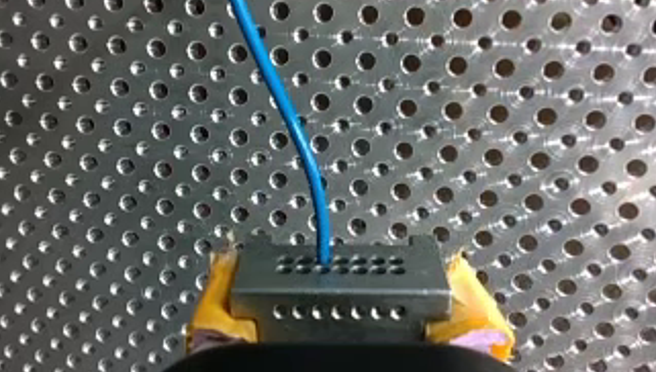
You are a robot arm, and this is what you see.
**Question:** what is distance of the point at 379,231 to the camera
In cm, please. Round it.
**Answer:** Roughly 30 centimetres.

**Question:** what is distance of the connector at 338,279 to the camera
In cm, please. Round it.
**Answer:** Roughly 12 centimetres.

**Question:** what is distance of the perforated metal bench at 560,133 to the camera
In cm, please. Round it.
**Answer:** Roughly 27 centimetres.

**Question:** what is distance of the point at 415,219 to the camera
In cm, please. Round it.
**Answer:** Roughly 29 centimetres.

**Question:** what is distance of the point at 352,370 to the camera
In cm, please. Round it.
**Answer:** Roughly 8 centimetres.

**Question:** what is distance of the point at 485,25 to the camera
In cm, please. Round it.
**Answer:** Roughly 26 centimetres.

